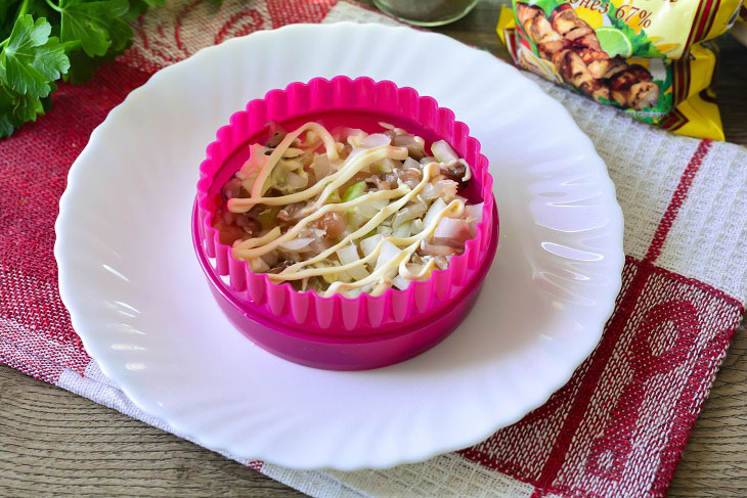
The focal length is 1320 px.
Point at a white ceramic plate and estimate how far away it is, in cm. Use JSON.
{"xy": [292, 400], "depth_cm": 42.9}
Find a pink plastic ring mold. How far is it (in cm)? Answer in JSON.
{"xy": [338, 313], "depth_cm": 41.8}
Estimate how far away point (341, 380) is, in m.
0.435
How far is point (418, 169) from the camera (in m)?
0.459
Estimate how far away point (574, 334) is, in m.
0.440
